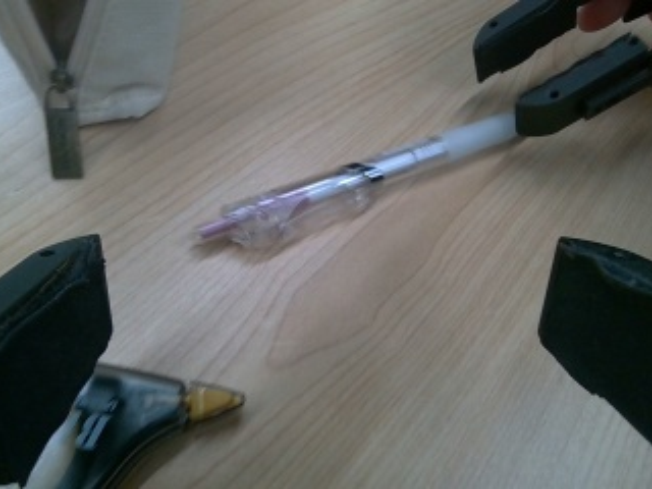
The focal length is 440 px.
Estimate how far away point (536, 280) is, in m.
0.147
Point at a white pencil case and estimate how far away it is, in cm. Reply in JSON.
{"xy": [90, 45], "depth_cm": 12.7}
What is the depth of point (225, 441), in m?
0.109
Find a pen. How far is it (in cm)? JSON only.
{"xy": [274, 219], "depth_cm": 14.5}
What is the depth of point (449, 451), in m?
0.115
